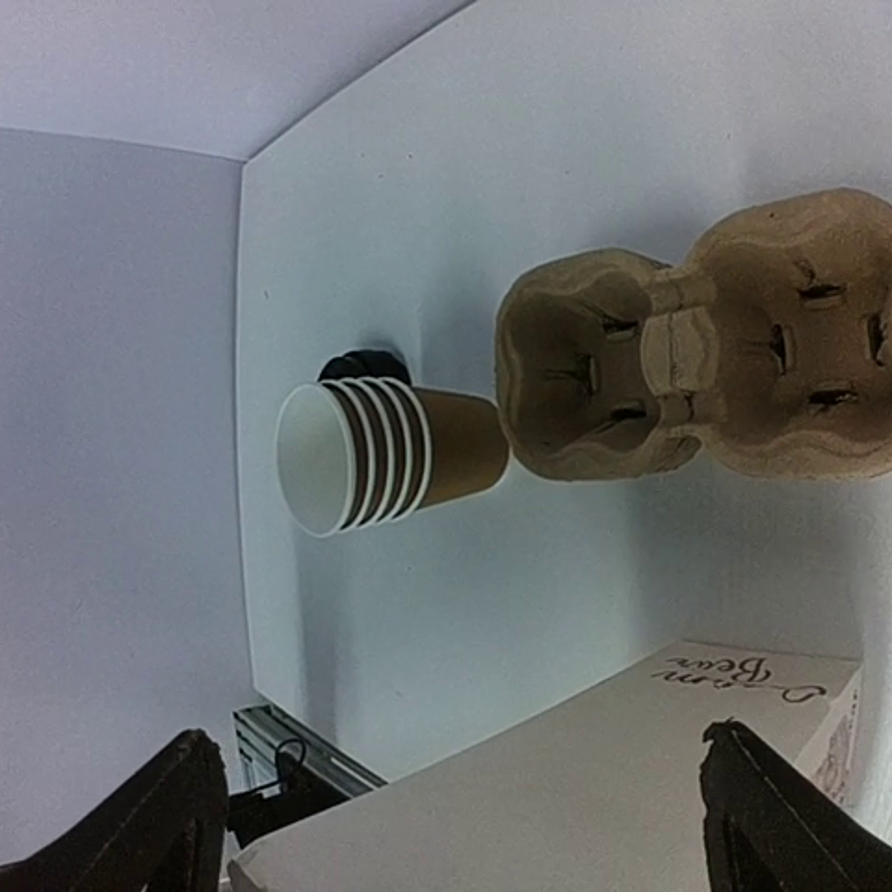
**Question:** Tell me which way, left or right, the TCP should go for the brown pulp cup carrier near (787, 352).
**Answer:** right

**Question:** Forward distance along the approach axis, fingertips to the brown pulp cup carrier near (787, 352) (centimetres)? Number only.
**Answer:** 17.9

**Question:** In the wrist camera image, does the gripper need to move up or down to point straight at the brown pulp cup carrier near (787, 352)?
**Answer:** up

